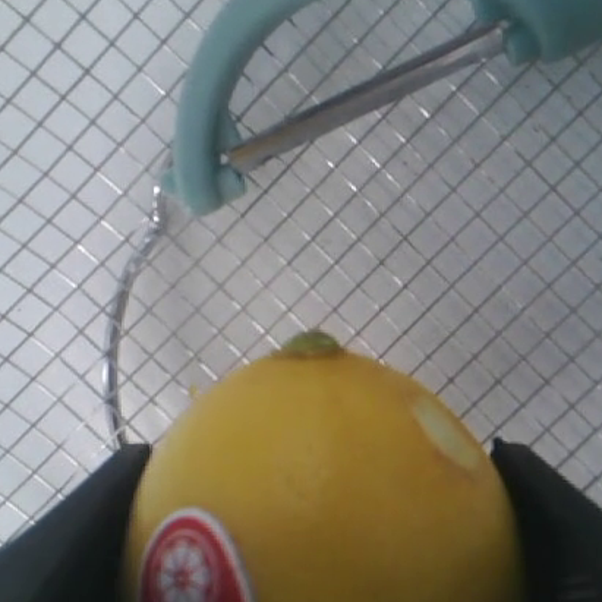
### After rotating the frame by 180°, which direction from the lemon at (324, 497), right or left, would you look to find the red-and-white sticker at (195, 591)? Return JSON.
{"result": "right"}

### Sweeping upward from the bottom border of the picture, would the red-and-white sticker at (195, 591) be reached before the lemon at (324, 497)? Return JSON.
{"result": "yes"}

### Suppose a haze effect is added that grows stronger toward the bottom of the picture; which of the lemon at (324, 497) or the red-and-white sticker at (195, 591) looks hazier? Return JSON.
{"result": "the red-and-white sticker"}

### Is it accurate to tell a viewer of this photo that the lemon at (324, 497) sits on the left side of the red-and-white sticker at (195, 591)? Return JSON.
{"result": "no"}

